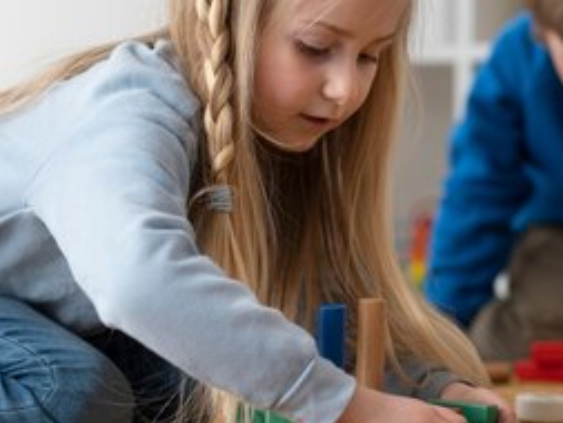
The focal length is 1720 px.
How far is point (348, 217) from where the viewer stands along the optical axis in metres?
1.30

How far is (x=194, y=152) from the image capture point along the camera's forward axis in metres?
1.18

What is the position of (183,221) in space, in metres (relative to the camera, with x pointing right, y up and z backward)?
(-0.06, -0.01, -1.07)

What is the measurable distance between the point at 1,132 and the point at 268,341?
0.35 metres

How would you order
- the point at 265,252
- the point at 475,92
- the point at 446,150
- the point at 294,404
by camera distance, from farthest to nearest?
the point at 446,150 → the point at 475,92 → the point at 265,252 → the point at 294,404

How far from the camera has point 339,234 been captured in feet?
4.30

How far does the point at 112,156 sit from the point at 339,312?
0.63 feet

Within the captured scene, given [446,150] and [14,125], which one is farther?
[446,150]

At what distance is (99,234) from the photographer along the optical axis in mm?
1057

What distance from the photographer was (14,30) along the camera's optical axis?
111 inches

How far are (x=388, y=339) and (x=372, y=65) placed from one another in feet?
0.68

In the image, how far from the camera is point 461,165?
6.62 ft

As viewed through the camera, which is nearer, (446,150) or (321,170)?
(321,170)

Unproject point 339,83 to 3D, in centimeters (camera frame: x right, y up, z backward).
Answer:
(4, 9, -118)

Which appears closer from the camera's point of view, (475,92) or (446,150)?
(475,92)

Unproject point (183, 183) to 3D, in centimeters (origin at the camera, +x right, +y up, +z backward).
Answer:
(-6, 2, -114)

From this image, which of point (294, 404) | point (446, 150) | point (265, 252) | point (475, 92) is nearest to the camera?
point (294, 404)

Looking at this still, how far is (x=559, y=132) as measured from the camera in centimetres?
195

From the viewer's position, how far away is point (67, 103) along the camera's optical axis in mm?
1226

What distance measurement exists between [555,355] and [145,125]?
2.63 feet

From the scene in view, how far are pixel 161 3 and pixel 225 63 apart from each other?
0.60 feet

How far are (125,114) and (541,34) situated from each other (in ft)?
2.73

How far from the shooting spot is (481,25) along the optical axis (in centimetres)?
229
